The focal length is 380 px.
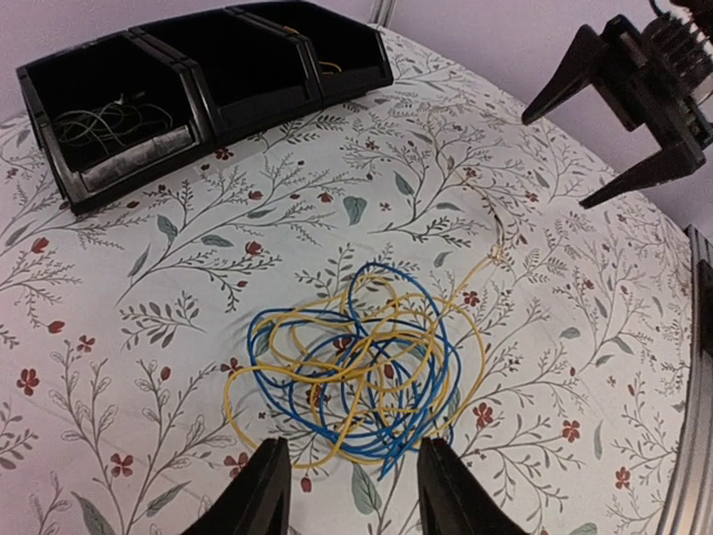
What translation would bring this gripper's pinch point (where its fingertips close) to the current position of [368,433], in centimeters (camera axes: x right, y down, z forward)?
(0.8, 4.2, 10.1)

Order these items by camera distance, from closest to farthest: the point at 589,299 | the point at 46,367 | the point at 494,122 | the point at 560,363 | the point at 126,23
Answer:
the point at 46,367, the point at 560,363, the point at 589,299, the point at 126,23, the point at 494,122

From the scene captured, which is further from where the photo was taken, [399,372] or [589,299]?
[589,299]

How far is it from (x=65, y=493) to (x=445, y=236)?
1.034 ft

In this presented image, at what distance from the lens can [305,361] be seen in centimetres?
21.2

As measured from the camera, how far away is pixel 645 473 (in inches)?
7.91

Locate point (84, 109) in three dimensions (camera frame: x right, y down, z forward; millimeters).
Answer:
(-270, -153, 295)

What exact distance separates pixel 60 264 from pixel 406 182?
290 millimetres

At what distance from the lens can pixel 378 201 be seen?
1.026ft

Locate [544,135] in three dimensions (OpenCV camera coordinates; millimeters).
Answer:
(284, -189, 496)

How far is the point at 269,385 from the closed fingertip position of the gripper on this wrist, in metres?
0.117

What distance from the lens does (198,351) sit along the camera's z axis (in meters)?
0.201

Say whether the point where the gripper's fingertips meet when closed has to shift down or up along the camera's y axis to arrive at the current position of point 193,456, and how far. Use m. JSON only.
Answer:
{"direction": "down", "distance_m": 0.047}

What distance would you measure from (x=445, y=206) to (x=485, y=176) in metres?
0.086

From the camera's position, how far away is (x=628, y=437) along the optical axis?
0.219m

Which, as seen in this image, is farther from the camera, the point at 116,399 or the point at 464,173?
the point at 464,173

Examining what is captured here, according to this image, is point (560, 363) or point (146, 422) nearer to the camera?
point (146, 422)

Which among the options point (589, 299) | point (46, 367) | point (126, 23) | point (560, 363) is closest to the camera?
point (46, 367)

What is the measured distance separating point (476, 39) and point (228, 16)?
47.2cm

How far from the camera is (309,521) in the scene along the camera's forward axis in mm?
158

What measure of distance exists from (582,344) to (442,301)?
0.421ft

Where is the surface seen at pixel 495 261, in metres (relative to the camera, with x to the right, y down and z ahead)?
(0.118, -0.001, 0.300)

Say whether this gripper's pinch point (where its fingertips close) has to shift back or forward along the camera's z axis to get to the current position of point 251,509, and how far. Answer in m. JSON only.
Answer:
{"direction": "back", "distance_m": 0.031}

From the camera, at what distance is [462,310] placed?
10.29 inches

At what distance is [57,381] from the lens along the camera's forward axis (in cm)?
16.5

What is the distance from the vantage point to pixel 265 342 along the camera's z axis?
215 mm

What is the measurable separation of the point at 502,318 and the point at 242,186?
0.224 meters
